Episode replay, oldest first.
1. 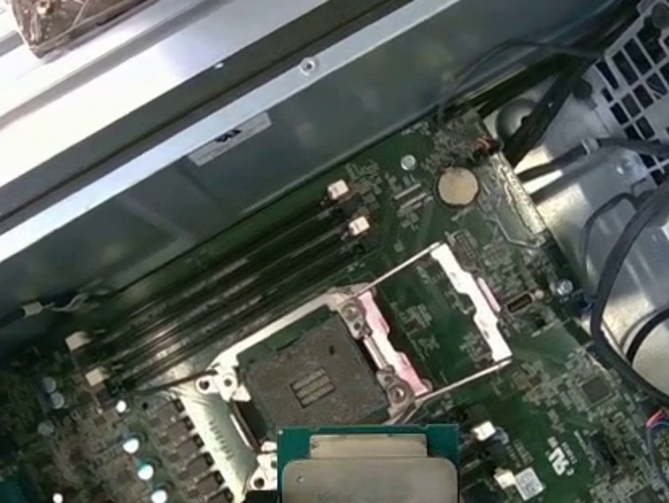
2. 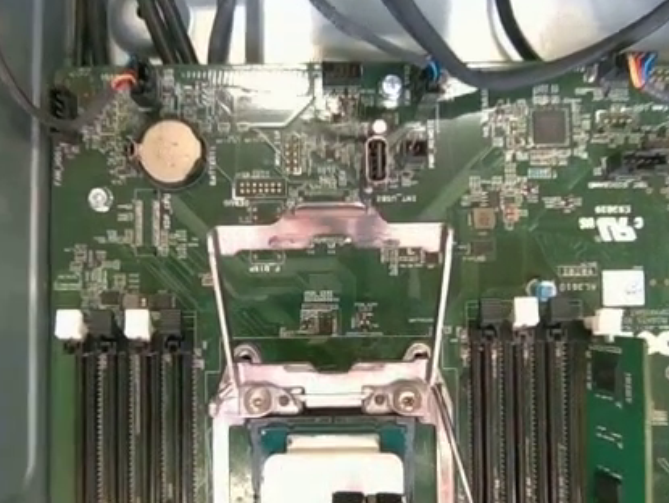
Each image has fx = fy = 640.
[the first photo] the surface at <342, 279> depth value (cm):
32.4
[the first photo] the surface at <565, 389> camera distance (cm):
31.7
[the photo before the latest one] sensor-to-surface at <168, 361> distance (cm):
32.0
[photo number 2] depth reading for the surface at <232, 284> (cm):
20.4
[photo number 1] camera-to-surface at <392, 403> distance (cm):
31.3
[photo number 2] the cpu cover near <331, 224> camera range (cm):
20.5
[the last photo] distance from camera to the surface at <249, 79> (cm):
21.0
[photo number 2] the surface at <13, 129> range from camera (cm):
18.8
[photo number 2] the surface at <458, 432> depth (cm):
20.0
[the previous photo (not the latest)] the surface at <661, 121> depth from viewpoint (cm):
30.1
